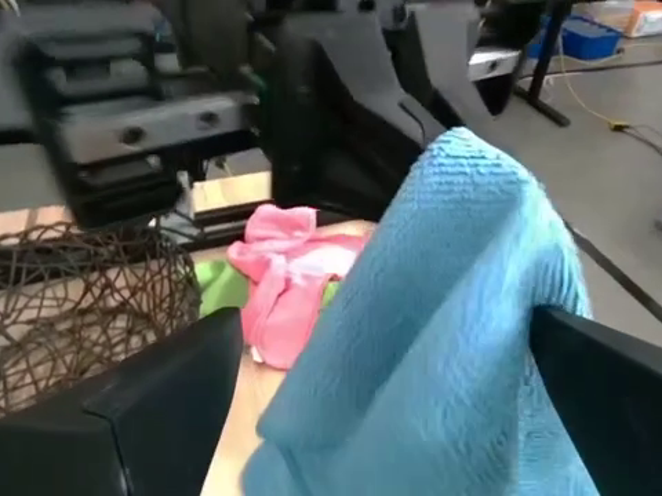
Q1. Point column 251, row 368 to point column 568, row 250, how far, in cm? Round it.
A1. 48 centimetres

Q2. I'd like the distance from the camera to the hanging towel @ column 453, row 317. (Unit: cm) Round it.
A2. 11 centimetres

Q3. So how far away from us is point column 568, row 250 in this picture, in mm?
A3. 102 millimetres

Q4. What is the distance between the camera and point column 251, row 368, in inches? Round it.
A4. 21 inches

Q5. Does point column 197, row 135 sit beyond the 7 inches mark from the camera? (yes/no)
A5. no

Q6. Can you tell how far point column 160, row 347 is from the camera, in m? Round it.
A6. 0.08 metres

